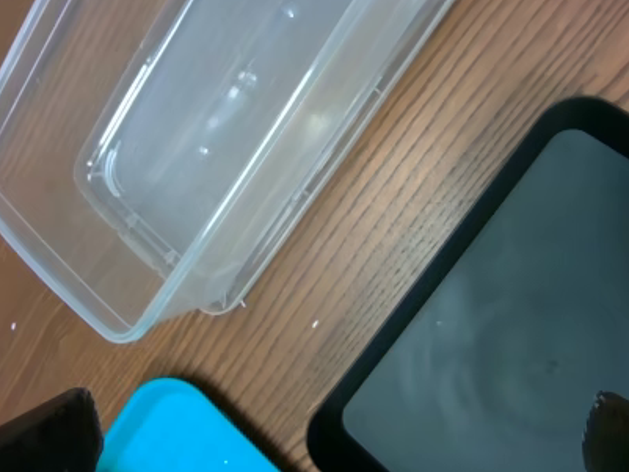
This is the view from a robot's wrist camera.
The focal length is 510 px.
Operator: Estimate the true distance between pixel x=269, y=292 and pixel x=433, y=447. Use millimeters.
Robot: 153 millimeters.
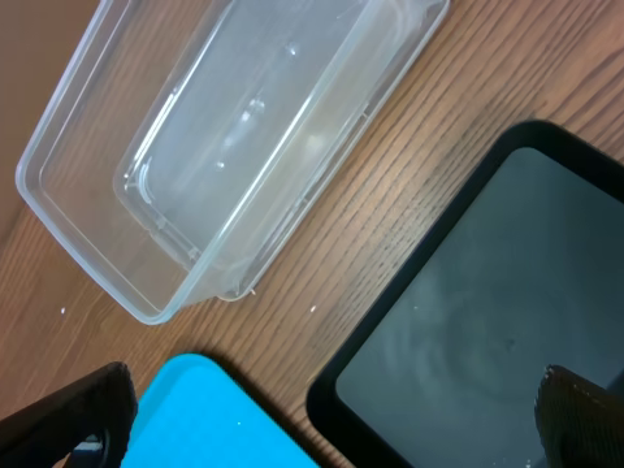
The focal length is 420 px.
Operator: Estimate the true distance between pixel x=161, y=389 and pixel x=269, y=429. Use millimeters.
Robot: 118 millimeters.
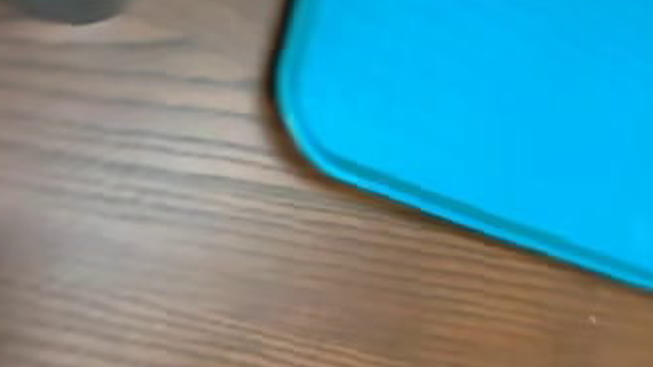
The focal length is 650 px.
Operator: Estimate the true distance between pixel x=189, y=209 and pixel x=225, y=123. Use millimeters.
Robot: 44 millimeters.
